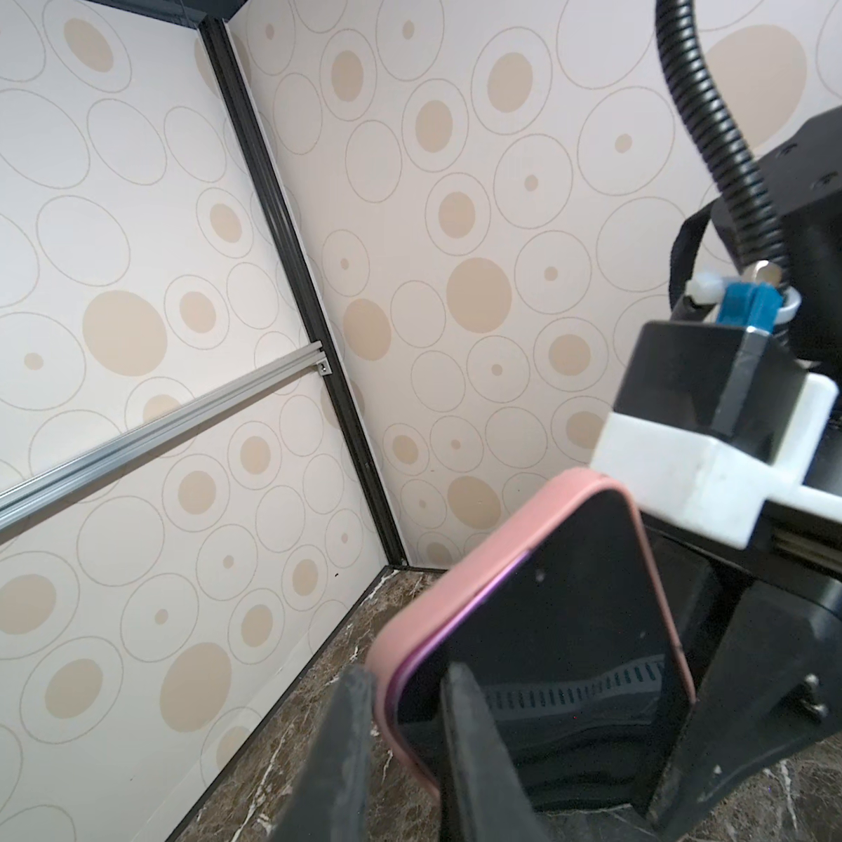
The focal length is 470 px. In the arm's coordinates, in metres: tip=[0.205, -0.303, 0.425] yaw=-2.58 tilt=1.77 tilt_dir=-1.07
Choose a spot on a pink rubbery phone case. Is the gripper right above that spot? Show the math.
Pink rubbery phone case: pixel (426, 621)
Where the gripper would land: (399, 694)
Gap right in the picture: about 0.009 m
Gap up in the picture: about 0.007 m
Picture right, in the arm's axes = (cos(yaw), sin(yaw)) = (cos(-2.58), sin(-2.58)) = (-0.846, -0.533)
Picture up, in the arm's axes = (-sin(yaw), cos(yaw)) = (0.533, -0.846)
Move = gap right * picture right + gap up * picture up = 0.009 * (-0.846, -0.533) + 0.007 * (0.533, -0.846) = (-0.004, -0.011) m
Target = tip + move = (0.205, -0.303) + (-0.004, -0.011) = (0.201, -0.314) m
Length of the move = sqrt((-0.004)^2 + (-0.011)^2) = 0.012 m
Lined up (within 0.02 m)? 0.012 < 0.02, so yes
